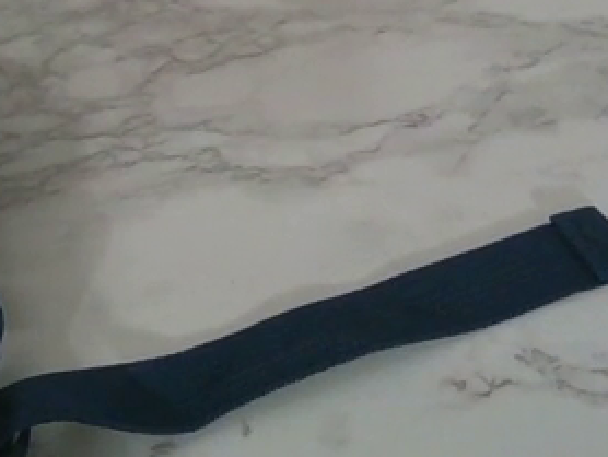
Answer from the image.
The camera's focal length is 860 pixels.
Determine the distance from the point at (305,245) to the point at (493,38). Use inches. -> 5.1 inches.
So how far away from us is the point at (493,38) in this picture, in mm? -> 328 millimetres.
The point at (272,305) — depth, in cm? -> 23.8 centimetres.
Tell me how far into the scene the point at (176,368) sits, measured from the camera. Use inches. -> 8.8 inches.
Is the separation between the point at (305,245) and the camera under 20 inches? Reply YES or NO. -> YES.
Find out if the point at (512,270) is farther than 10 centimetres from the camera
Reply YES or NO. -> YES.
